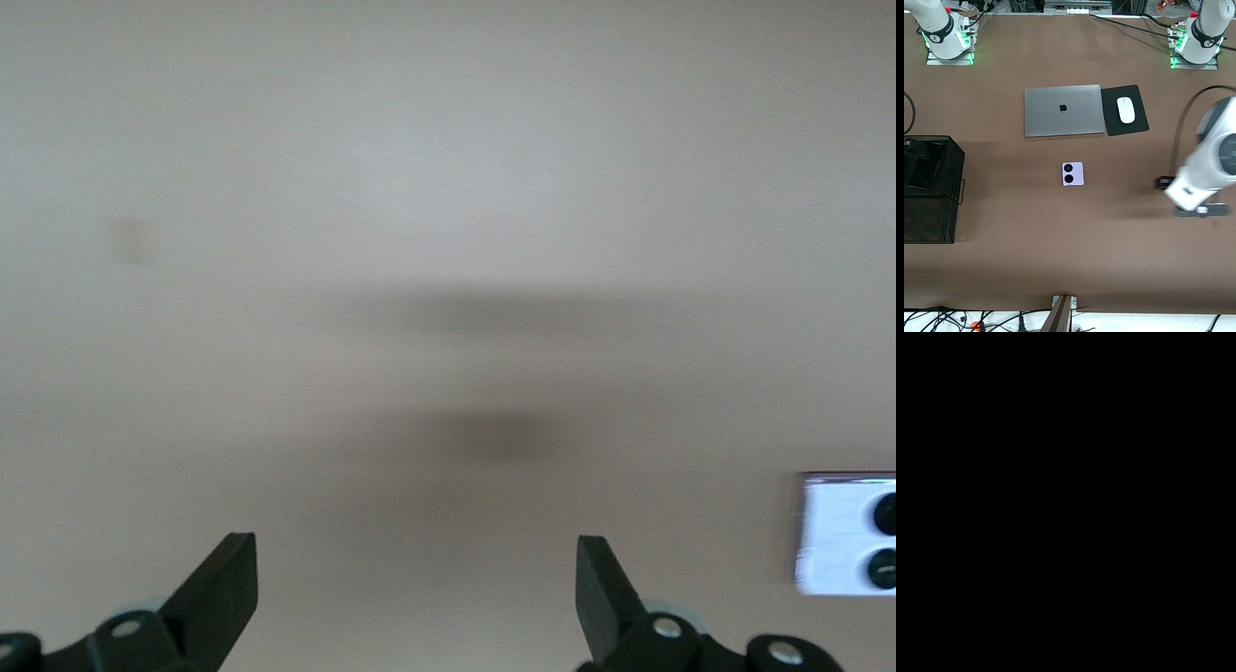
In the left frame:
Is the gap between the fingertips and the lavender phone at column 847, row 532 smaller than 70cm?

yep

